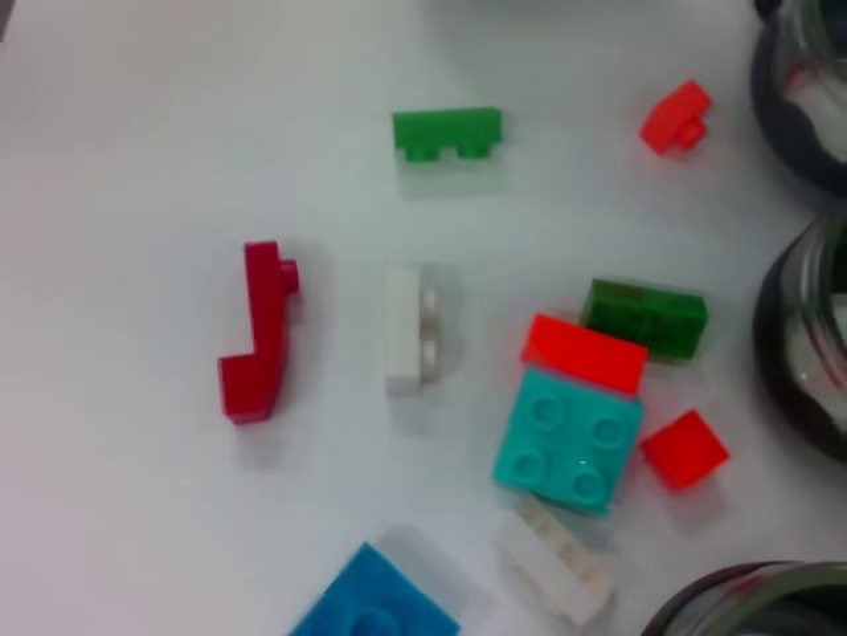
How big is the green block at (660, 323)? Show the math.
True size ≈ 3.3 cm
Endpoints: (583, 311), (703, 331)
Size in pixels = √((703 − 583)² + (331 − 311)²) = 122 px
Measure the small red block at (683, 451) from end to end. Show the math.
True size ≈ 1.8 cm
Endpoints: (658, 471), (711, 431)
Size in pixels = √((711 − 658)² + (471 − 431)²) = 66 px
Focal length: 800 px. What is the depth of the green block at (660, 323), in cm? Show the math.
Distance from the camera = focal length × true size / size in pixels = 800 × 3.3 / 122 = 21.6 cm
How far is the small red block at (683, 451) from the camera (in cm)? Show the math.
Distance from the camera = focal length × true size / size in pixels = 800 × 1.8 / 66 = 21.8 cm
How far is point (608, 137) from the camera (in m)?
0.253
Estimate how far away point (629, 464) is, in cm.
22.3
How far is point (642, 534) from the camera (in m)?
0.218
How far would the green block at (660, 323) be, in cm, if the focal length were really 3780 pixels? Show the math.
Distance from the camera = focal length × true size / size in pixels = 3780 × 3.3 / 122 = 102.2 cm
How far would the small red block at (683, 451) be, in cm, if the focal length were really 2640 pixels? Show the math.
Distance from the camera = focal length × true size / size in pixels = 2640 × 1.8 / 66 = 72.0 cm
